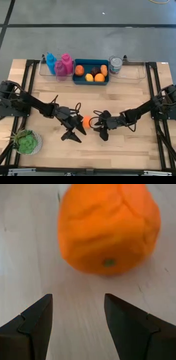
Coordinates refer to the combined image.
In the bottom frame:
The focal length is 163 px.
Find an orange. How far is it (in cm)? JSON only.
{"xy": [109, 228], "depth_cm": 9.0}
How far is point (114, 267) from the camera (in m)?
0.114
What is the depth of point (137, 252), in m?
0.100
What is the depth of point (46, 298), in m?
0.096
